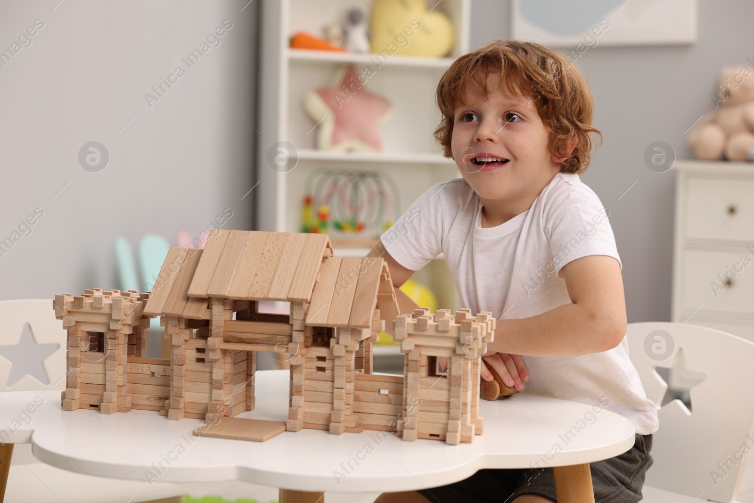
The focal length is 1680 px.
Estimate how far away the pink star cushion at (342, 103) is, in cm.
380.5
